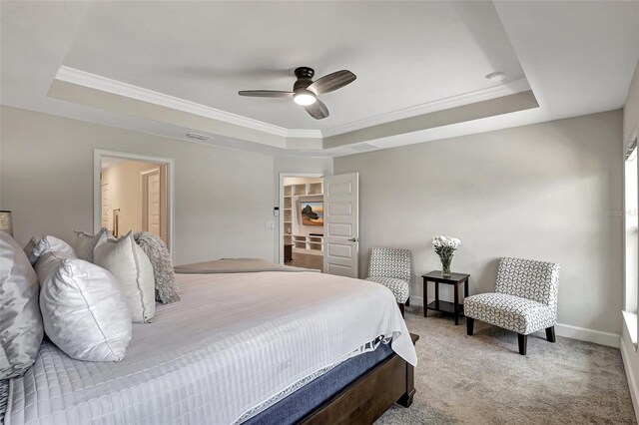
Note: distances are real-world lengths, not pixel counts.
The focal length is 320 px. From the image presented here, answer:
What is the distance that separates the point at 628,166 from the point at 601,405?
201 cm

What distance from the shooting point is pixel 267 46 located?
2.38 metres

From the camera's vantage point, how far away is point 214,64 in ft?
8.68

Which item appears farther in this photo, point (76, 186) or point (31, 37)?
point (76, 186)

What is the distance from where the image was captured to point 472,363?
9.07 feet

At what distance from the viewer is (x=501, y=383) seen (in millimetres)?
2445

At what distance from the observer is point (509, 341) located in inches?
126

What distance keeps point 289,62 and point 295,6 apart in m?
0.70

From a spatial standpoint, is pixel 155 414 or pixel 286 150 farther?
pixel 286 150

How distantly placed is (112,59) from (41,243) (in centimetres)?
170

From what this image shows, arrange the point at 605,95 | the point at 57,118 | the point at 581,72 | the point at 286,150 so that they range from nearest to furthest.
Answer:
the point at 581,72
the point at 605,95
the point at 57,118
the point at 286,150

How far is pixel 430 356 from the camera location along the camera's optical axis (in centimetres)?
291

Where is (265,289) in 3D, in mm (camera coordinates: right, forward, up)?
(-352, 2092, -500)

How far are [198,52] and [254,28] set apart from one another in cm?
58

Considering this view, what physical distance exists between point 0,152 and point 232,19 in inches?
99.6

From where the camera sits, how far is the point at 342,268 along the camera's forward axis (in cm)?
527

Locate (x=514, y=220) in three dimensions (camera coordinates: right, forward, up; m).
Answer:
(2.22, 3.68, -0.10)

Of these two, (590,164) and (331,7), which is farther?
(590,164)

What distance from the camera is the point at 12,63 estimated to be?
6.93 feet

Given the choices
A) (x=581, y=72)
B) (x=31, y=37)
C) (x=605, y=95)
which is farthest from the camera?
(x=605, y=95)

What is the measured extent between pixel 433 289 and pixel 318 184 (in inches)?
195

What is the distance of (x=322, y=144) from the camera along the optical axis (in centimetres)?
486

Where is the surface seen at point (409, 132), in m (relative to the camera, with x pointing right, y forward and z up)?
(1.09, 3.90, 0.97)
